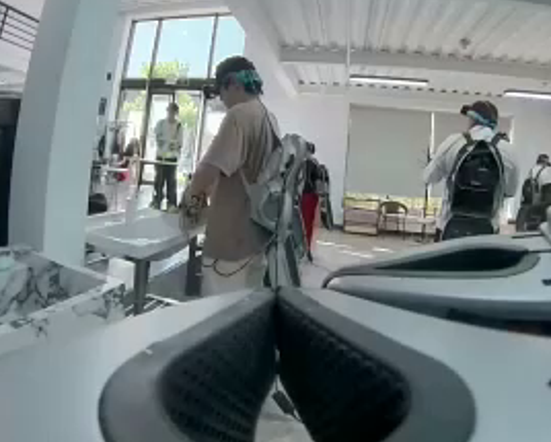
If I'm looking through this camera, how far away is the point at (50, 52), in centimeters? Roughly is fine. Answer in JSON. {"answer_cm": 86}
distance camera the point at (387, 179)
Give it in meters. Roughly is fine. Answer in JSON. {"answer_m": 5.16}
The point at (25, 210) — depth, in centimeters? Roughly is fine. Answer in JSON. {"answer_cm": 98}
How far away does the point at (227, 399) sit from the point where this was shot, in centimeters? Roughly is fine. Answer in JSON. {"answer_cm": 9}
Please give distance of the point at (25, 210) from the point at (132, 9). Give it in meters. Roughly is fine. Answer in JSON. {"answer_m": 6.85}
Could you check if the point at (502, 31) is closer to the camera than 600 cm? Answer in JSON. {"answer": true}
